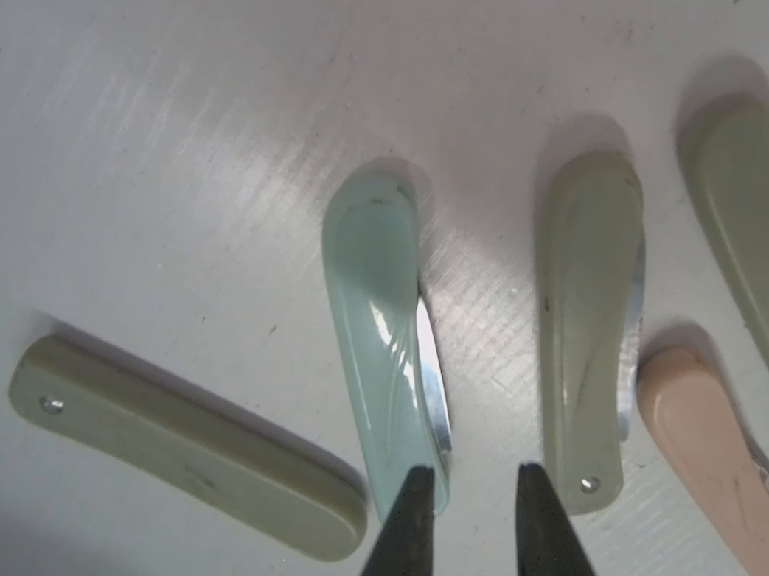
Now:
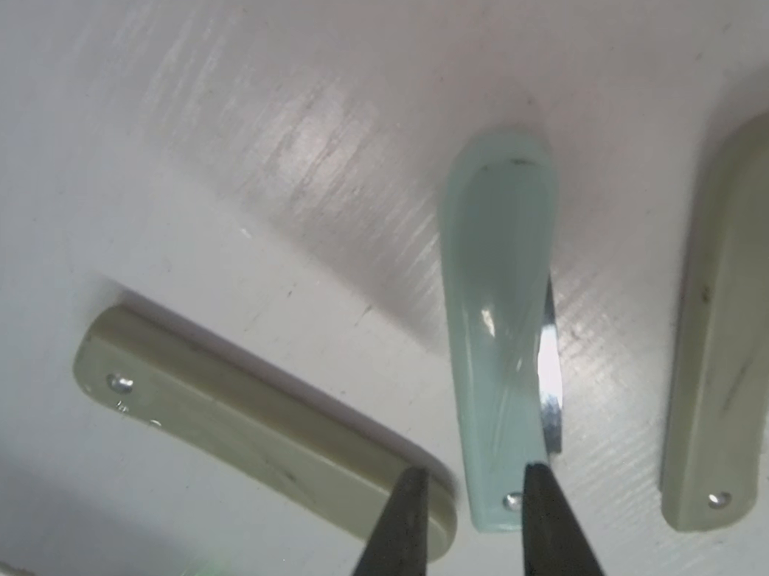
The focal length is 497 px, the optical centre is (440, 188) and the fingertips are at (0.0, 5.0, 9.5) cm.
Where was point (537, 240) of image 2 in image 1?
[402, 266]
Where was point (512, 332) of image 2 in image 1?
[396, 343]
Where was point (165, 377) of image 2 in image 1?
[92, 397]
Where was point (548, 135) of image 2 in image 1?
[410, 176]
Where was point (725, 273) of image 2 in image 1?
[558, 287]
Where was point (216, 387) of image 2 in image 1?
[138, 404]
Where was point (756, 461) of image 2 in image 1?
[618, 449]
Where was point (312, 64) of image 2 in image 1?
[209, 126]
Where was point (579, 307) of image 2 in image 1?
[455, 320]
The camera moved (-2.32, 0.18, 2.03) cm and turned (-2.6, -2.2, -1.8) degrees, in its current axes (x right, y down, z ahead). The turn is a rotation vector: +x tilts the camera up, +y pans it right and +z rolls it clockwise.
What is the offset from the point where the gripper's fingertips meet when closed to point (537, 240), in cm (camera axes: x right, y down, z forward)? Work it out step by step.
Same point in image 1: (402, 266)
Lens distortion: small
Corrected for the turn = (402, 266) rotated by (2.6, 2.2, 1.8) degrees = (419, 242)
Shift in x = 419 - 537 = -118 px
Pixels from centre = 419 - 440 = -21 px
Depth = (focal length * move right - pixels from centre * move ahead) / shift = (497 * (-2.32) - (-21) * 2.03) / (-118) = (-1153.04 - (-42.63)) / (-118) = -1110.41 / (-118) = 9.4 cm
Right of the camera = (x - centre x) * depth / focal length = (537 - 440) * 9.4 / 497 = 1.8 cm
Down from the camera = (y - centre y) * depth / focal length = (240 - 188) * 9.4 / 497 = 1.0 cm
Offset = (right, down, depth) - fingertips = (1.8, 1.0, 9.4) - (0.0, 5.0, 9.5) = (1.8, -4.0, -0.1) cm
Between the fingers? no
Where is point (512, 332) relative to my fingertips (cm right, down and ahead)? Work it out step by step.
Same point in image 1: (396, 343)
Lens distortion: small
Corrected for the turn = (396, 343) rotated by (2.6, 2.2, 1.8) degrees = (411, 317)
Shift in x = 411 - 512 = -101 px
Pixels from centre = 411 - 440 = -29 px
Depth = (focal length * move right - pixels from centre * move ahead) / shift = (497 * (-2.32) - (-29) * 2.03) / (-101) = (-1153.04 - (-58.87)) / (-101) = -1094.17 / (-101) = 10.8 cm
Right of the camera: about 1.5 cm
Down from the camera: about 2.9 cm
Offset = (right, down, depth) - fingertips = (1.5, 2.9, 10.8) - (0.0, 5.0, 9.5) = (1.5, -2.1, 1.3) cm
Between the fingers? no
